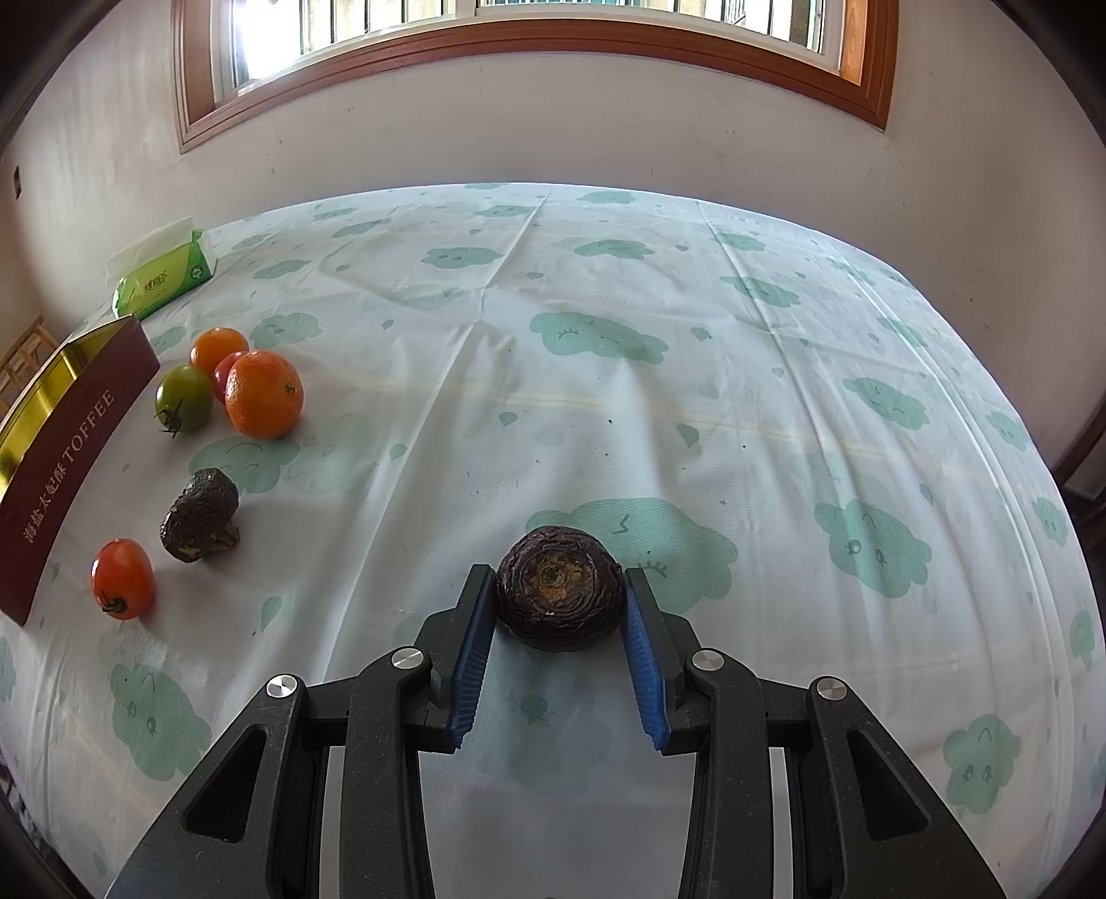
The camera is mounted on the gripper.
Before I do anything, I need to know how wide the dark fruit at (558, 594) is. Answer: 33mm
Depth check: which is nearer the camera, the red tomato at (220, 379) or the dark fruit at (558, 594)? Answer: The dark fruit
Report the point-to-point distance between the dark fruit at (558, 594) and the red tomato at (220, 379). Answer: 195mm
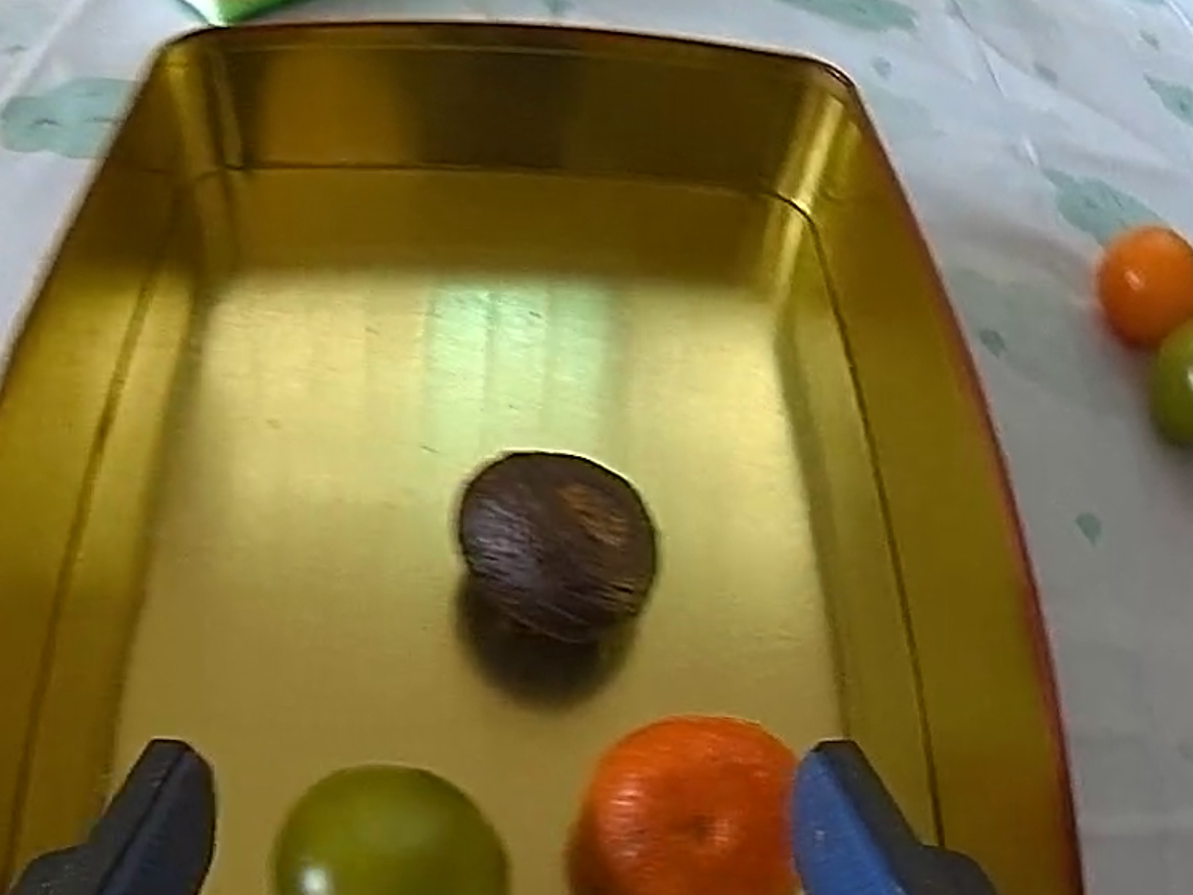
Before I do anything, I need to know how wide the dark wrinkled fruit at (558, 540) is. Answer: 37mm
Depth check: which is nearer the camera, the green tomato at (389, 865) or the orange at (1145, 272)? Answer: The green tomato
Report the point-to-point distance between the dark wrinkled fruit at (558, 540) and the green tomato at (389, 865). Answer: 63mm
